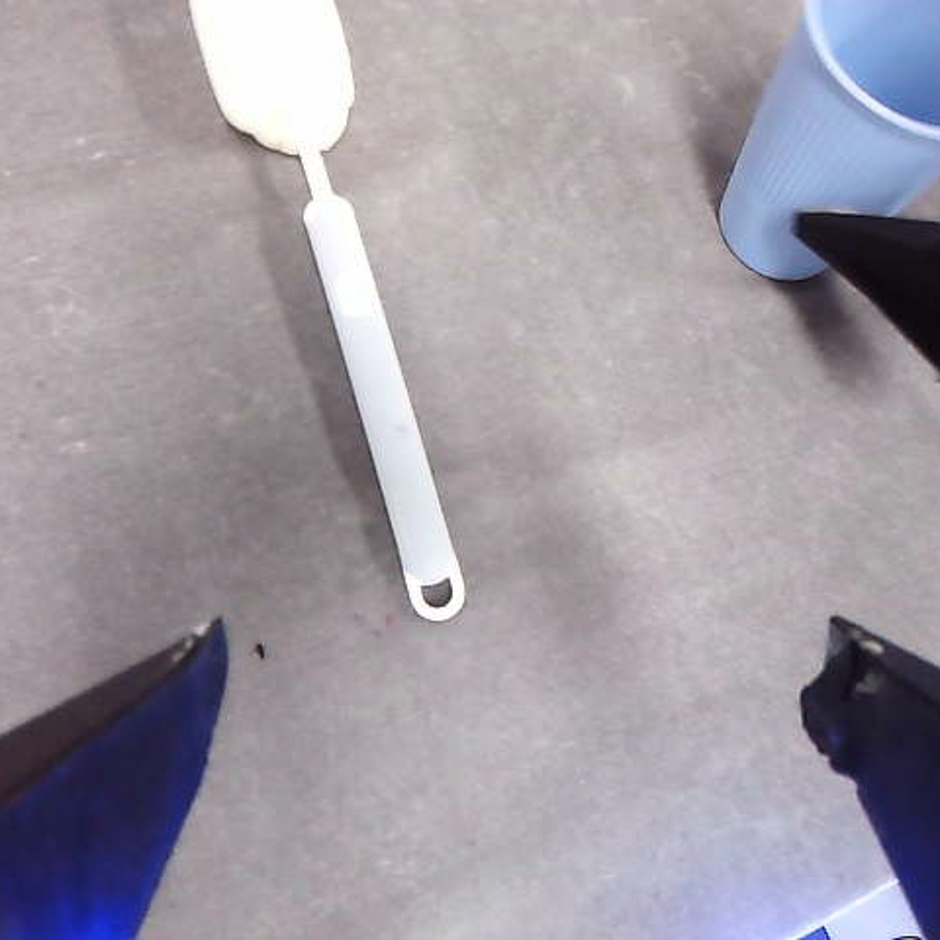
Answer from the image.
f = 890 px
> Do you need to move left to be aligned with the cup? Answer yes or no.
no
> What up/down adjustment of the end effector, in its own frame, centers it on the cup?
2.6 in up
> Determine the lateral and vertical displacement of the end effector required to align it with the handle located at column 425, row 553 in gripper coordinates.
1.4 in left / 2.4 in down
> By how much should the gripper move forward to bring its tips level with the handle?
6.4 in
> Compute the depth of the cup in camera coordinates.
12.3 in
